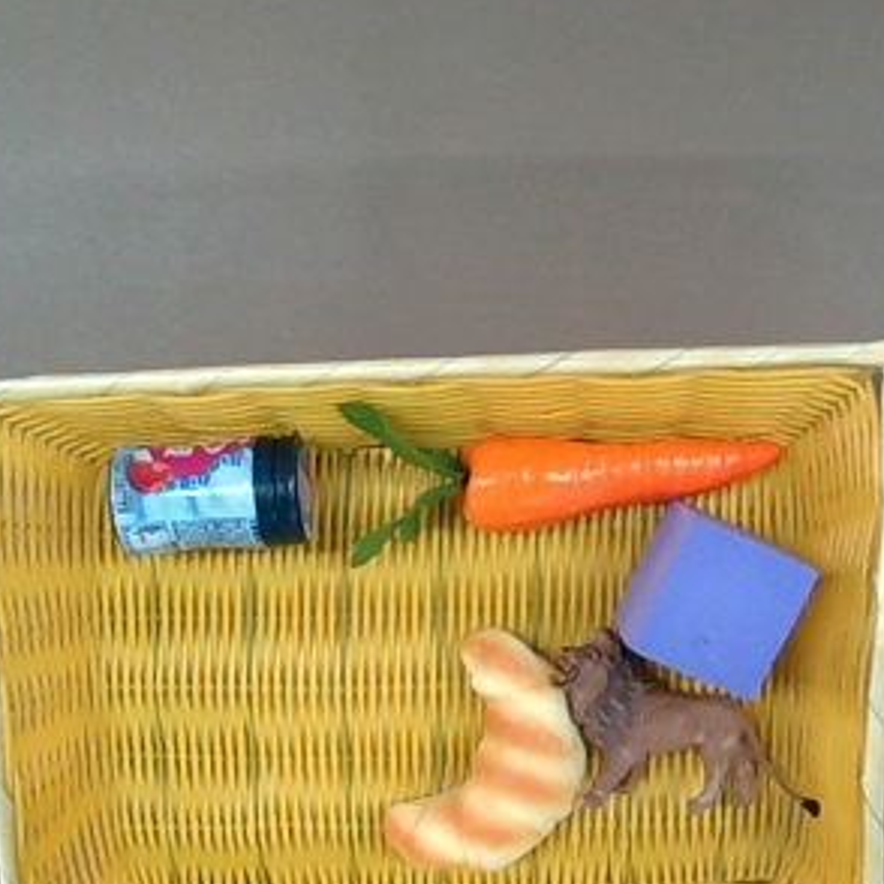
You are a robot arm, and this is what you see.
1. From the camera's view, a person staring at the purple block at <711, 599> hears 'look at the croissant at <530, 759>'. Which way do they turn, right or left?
Left.
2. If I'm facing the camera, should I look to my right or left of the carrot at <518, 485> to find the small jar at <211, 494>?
Right.
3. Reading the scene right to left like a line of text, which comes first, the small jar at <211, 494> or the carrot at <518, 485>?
The carrot.
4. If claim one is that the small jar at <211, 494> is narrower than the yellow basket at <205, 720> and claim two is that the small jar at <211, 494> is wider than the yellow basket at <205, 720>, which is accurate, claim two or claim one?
Claim one.
